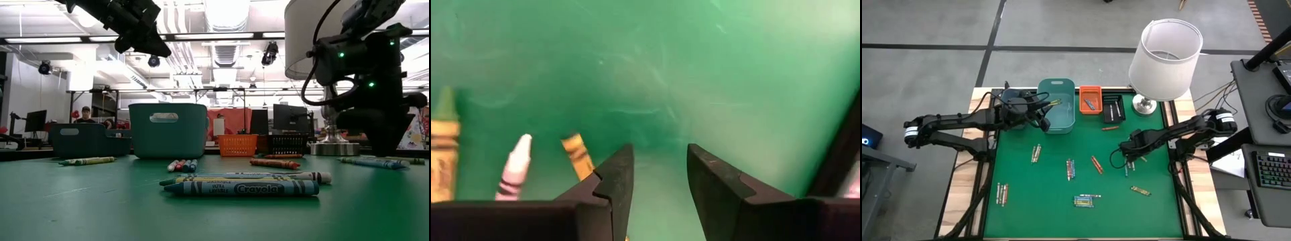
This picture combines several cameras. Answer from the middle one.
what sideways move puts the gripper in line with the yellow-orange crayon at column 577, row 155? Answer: 42 mm to the left, more or less.
